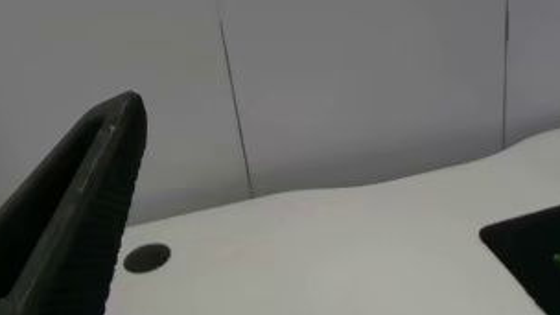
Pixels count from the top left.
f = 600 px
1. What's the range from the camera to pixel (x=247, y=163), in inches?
34.2
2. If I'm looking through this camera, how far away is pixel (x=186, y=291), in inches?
27.4
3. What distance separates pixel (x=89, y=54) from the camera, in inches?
30.0
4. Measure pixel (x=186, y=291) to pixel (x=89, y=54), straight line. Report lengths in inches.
12.6
